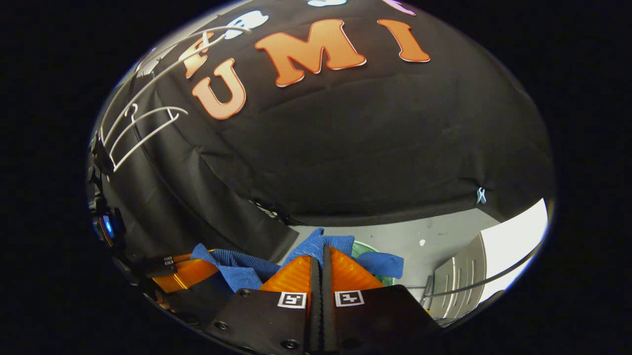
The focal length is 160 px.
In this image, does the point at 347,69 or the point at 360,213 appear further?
the point at 360,213

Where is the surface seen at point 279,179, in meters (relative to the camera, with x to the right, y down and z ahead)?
(-0.223, -0.010, 0.910)

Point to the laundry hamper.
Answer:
(363, 246)

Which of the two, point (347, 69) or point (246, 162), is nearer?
point (347, 69)

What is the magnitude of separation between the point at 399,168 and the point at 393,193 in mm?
198

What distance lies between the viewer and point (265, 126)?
2.121 feet

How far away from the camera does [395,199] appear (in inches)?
34.19

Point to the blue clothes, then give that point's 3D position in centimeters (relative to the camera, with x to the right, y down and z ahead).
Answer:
(320,242), at (0.3, 6.6, 13.8)

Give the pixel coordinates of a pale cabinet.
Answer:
(458, 286)

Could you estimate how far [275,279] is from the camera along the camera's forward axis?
85 mm

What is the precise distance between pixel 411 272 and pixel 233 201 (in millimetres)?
1301

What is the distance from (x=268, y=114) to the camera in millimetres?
598

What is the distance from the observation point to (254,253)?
113.9 cm

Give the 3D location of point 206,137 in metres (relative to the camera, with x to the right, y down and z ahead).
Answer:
(-0.579, -0.257, 0.638)

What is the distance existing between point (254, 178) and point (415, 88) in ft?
3.350

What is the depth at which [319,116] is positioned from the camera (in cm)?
60.3

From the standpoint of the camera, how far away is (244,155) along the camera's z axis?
0.794m

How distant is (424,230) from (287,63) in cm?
126.5

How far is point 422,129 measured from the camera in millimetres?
542

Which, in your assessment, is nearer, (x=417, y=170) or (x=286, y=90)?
(x=286, y=90)
